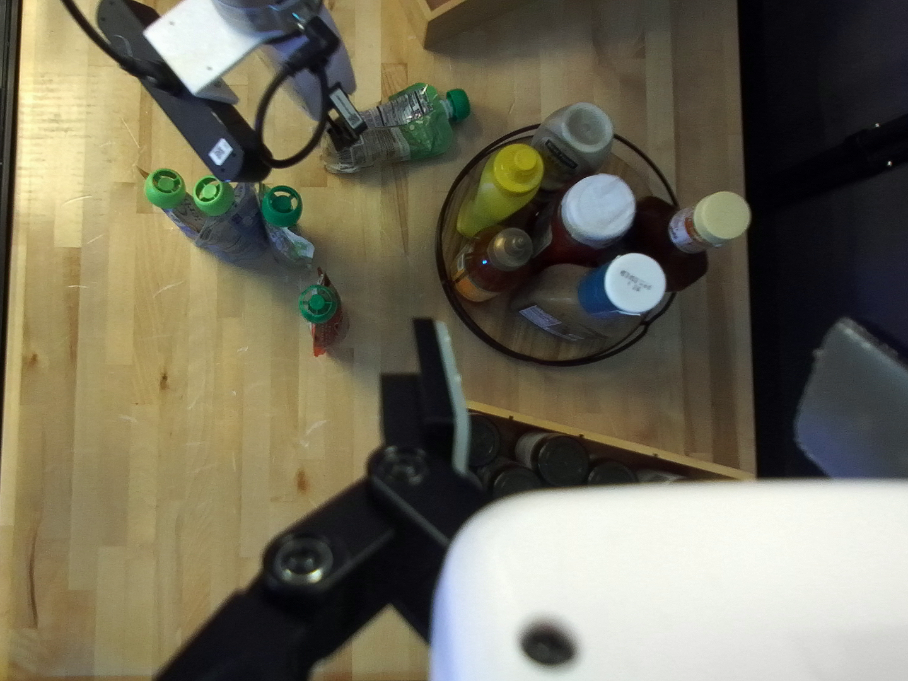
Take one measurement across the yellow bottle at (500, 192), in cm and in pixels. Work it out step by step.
Physical size ≈ 4.1 cm
Opposite edges: (480, 180), (522, 205)
Size in pixels = √((522 - 480)² + (205 - 180)²) = 49 px
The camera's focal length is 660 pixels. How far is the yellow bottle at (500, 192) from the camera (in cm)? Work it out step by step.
Distance from the camera = focal length × physical size / size in pixels = 660 × 4.1 / 49 = 55.2 cm
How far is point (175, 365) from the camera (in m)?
0.677
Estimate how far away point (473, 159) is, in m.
0.667
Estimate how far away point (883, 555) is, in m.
0.078
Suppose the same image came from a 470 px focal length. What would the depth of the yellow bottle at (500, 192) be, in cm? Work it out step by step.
Distance from the camera = focal length × physical size / size in pixels = 470 × 4.1 / 49 = 39.3 cm
